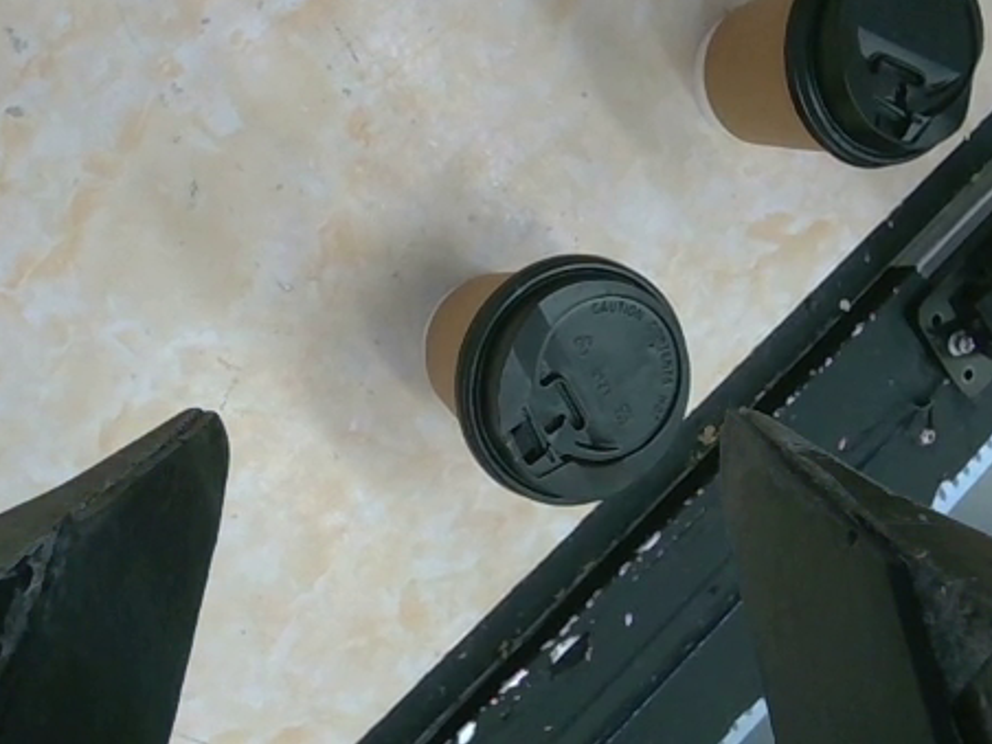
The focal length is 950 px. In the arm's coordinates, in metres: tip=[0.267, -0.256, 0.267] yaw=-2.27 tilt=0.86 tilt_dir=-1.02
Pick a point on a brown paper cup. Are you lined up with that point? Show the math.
Brown paper cup: at (742, 69)
Going straight down, the gripper lands at: (255, 316)
Offset right in the image ~ 0.195 m
Offset up in the image ~ 0.104 m
Image right, in the arm's axes = (cos(yaw), sin(yaw)) = (cos(-2.27), sin(-2.27)) = (-0.644, -0.765)
Image up, in the arm's axes = (-sin(yaw), cos(yaw)) = (0.765, -0.644)
Move = offset right * image right + offset up * image up = 0.195 * (-0.644, -0.765) + 0.104 * (0.765, -0.644) = (-0.046, -0.216) m
New position = tip + move = (0.267, -0.256) + (-0.046, -0.216) = (0.221, -0.472) m
Distance to move = sqrt((-0.046)**2 + (-0.216)**2) = 0.221 m
Lined up (within 0.02 m)? 0.221 >= 0.02, so no
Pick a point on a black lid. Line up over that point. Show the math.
Black lid: at (573, 347)
Going straight down, the gripper lands at: (255, 316)
Offset right in the image ~ 0.095 m
Offset up in the image ~ -0.006 m
Image right, in the arm's axes = (cos(yaw), sin(yaw)) = (cos(-2.27), sin(-2.27)) = (-0.644, -0.765)
Image up, in the arm's axes = (-sin(yaw), cos(yaw)) = (0.765, -0.644)
Move = offset right * image right + offset up * image up = 0.095 * (-0.644, -0.765) + (-0.006) * (0.765, -0.644) = (-0.066, -0.069) m
New position = tip + move = (0.267, -0.256) + (-0.066, -0.069) = (0.201, -0.325) m
Distance to move = sqrt((-0.066)**2 + (-0.069)**2) = 0.095 m
Lined up to begin with (within 0.02 m)? 0.095 >= 0.02, so no
